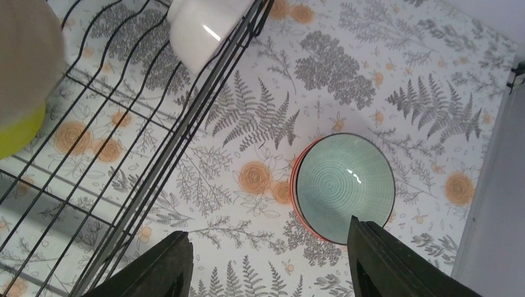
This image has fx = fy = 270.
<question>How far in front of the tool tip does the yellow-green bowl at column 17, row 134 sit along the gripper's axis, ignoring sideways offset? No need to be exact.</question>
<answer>160mm in the pointing direction.</answer>
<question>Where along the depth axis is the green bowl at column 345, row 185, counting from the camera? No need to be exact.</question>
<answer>I'd estimate 316mm.</answer>
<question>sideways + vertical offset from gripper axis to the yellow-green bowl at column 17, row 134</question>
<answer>The gripper should go 247mm to the left and 24mm down.</answer>
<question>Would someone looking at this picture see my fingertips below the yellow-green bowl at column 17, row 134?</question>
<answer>Yes.</answer>
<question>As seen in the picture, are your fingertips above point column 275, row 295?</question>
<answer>Yes.</answer>
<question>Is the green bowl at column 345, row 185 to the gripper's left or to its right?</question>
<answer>Confirmed: right.</answer>
